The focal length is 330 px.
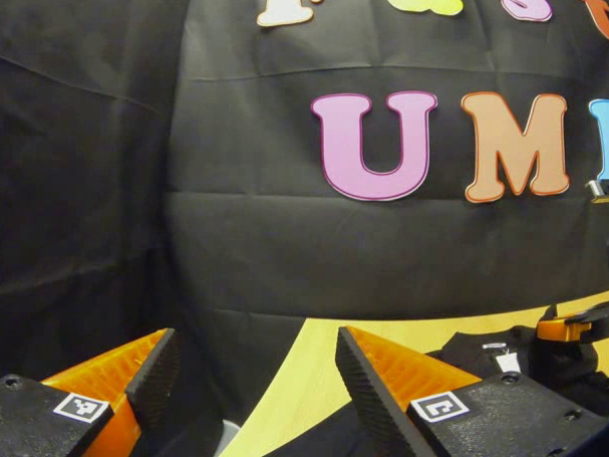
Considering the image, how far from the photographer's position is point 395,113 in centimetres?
74.8

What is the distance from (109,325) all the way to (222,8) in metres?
1.129

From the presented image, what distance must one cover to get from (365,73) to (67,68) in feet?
2.363

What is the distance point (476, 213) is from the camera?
734 mm

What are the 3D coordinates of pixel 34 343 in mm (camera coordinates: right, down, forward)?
(-425, 246, 353)

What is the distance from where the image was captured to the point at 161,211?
874 mm

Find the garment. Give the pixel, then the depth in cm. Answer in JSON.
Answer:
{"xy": [485, 358], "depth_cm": 49.1}

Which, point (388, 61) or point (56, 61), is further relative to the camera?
point (388, 61)

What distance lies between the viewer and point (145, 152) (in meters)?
0.727

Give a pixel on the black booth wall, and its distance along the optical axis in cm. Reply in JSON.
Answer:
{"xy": [19, 166], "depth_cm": 33.6}

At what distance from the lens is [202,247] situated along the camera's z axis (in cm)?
89.7

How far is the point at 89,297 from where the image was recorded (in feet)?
1.706

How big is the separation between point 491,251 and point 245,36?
3.308ft

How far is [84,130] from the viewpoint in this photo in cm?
48.0

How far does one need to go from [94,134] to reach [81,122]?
4.8 centimetres

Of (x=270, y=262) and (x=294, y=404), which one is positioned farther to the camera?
(x=270, y=262)

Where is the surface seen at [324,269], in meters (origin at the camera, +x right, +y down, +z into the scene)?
(0.054, 0.124, 0.836)

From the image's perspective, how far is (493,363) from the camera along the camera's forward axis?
1.533ft
